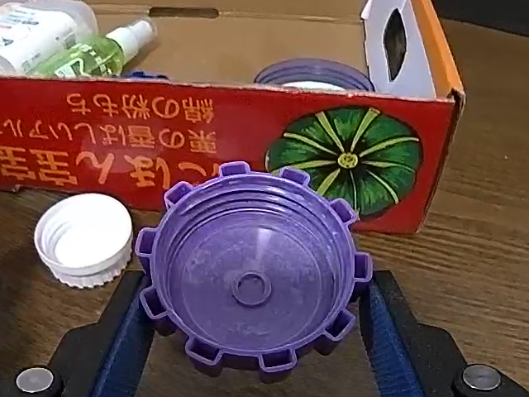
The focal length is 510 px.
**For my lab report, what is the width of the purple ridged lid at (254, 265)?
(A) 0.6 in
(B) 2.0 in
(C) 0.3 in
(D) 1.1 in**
(B)

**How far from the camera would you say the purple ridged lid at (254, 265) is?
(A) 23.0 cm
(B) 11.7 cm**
(B)

